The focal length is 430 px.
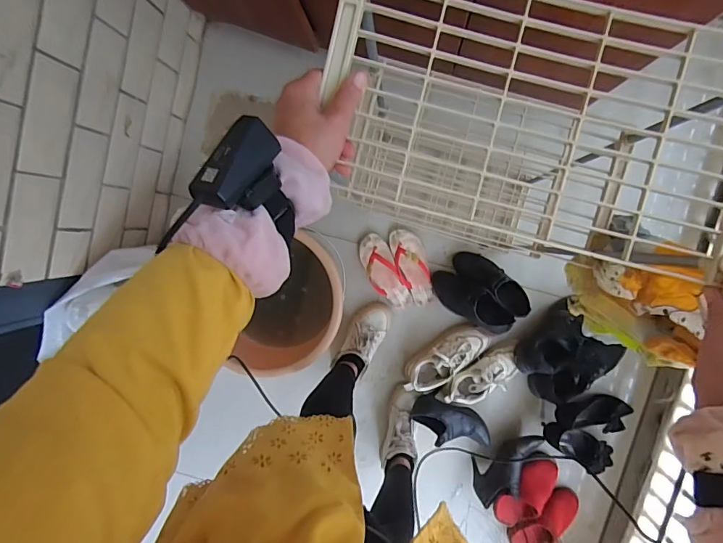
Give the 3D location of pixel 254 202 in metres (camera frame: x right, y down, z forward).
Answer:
(-0.079, -0.052, 0.327)

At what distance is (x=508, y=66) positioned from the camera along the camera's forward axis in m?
0.40

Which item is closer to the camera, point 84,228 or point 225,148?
point 225,148

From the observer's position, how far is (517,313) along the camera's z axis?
1.10 meters

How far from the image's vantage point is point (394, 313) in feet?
4.09

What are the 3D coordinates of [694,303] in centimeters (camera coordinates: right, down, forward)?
(32.8, 3.1, 40.3)

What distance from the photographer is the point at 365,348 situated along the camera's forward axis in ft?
3.79

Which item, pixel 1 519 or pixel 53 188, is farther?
pixel 53 188

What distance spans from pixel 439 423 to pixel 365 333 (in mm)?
330

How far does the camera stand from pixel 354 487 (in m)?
0.57

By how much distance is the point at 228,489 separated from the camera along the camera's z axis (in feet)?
1.71

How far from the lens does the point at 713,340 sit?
0.36 meters

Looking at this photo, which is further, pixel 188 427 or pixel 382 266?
pixel 382 266

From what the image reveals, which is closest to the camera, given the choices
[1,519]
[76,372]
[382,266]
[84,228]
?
[1,519]

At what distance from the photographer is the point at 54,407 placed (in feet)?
0.76

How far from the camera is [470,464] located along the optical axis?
1.30 metres

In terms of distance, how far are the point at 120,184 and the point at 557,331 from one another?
1187mm

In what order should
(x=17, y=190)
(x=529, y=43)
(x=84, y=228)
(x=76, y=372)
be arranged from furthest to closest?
1. (x=84, y=228)
2. (x=17, y=190)
3. (x=529, y=43)
4. (x=76, y=372)

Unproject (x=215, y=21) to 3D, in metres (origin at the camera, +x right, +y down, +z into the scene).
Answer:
(-0.422, -0.725, 1.274)

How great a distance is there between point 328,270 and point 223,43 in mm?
789

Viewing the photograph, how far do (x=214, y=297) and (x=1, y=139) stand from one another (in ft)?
2.39

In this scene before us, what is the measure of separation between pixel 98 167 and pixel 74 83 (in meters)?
0.19

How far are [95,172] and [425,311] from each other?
35.03 inches
